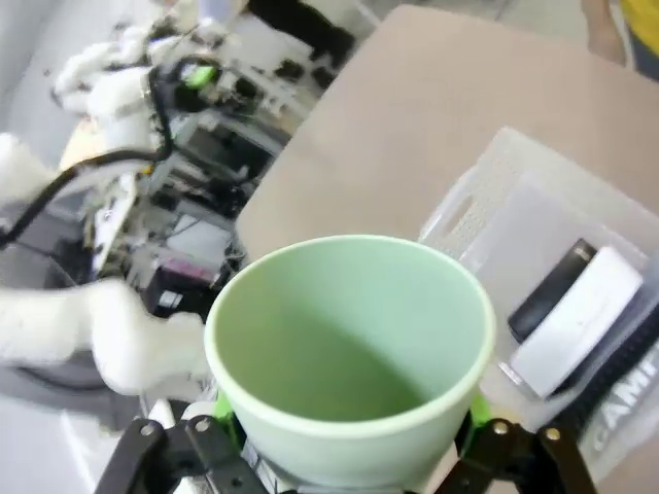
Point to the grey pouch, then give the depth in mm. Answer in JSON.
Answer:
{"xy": [630, 399], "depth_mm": 231}

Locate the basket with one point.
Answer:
[465, 215]

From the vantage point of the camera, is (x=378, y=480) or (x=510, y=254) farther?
(x=510, y=254)

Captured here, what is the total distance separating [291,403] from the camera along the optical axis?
0.133 metres

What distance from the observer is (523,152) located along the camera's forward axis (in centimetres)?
34.5

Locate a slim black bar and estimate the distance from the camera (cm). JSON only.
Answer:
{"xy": [551, 291], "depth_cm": 28.8}

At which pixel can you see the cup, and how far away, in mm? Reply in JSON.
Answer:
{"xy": [350, 341], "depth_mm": 137}

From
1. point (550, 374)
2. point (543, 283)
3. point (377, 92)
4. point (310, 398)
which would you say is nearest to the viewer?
point (310, 398)

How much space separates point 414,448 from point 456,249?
36.3cm

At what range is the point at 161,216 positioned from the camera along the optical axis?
6.635 ft

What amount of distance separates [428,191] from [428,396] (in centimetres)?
38.2

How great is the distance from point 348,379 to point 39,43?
5547 millimetres

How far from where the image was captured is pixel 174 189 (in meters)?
1.932

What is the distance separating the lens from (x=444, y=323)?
11.3 centimetres

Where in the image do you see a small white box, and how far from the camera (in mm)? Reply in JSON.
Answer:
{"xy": [586, 322], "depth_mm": 243}

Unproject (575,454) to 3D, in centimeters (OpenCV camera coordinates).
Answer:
(6.7, 5.4, 7.6)

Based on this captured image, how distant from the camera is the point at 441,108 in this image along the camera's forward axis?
49.8 centimetres

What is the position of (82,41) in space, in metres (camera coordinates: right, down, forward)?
(-3.179, -2.748, 3.484)

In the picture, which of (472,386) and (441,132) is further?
(441,132)

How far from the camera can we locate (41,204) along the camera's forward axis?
44.7 centimetres

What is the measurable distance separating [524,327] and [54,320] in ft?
2.044

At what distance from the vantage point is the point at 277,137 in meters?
2.078
